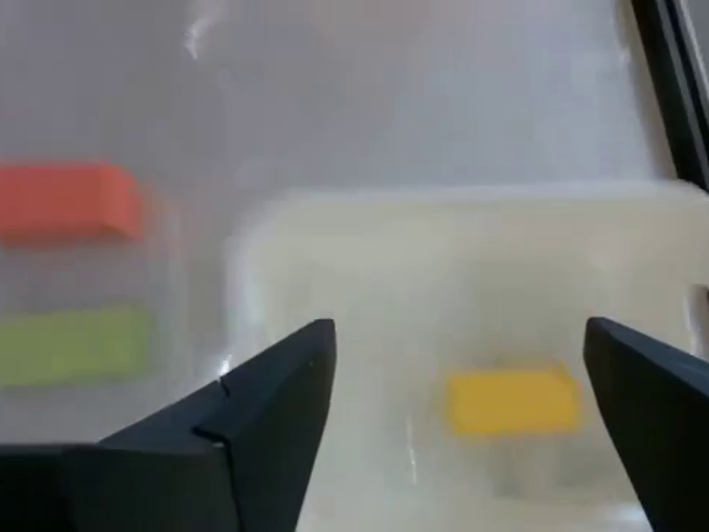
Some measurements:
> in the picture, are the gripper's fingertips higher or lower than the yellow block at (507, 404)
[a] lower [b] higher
b
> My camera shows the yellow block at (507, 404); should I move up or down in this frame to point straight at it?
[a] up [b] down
b
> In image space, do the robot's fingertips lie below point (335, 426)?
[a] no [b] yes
a
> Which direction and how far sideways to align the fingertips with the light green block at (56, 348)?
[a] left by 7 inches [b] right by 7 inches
a
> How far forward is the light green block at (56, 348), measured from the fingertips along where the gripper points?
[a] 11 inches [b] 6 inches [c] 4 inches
c
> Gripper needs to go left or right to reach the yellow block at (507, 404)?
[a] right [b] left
a
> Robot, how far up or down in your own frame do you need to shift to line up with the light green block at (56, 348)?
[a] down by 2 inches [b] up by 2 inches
a
